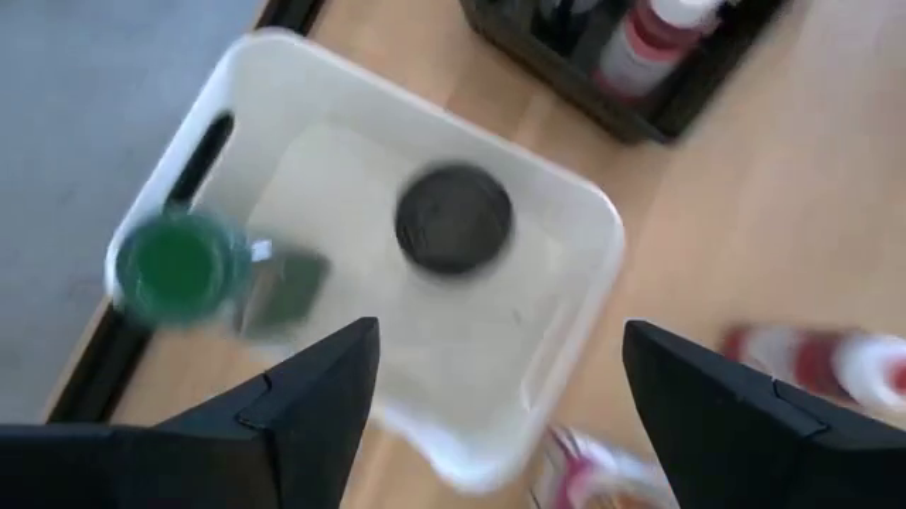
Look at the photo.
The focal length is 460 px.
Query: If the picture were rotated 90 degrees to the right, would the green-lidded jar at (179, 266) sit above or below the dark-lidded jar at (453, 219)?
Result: above
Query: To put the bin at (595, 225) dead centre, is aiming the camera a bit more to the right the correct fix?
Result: yes
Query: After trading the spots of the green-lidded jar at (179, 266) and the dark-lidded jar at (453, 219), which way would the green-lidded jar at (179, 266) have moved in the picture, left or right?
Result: right
